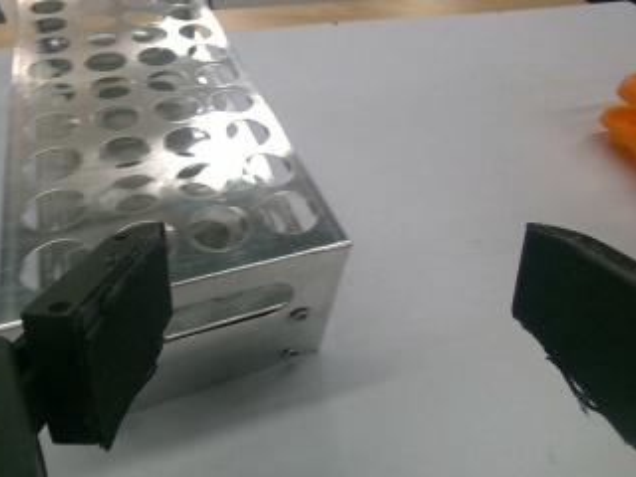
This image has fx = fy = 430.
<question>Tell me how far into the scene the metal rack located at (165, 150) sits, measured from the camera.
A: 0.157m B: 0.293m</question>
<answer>A: 0.157m</answer>
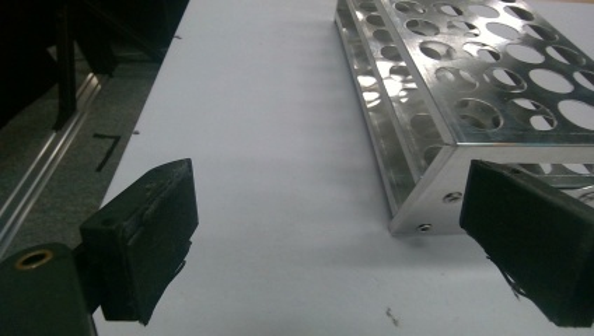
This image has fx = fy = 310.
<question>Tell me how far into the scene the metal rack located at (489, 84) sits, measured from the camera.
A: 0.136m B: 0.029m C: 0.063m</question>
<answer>A: 0.136m</answer>
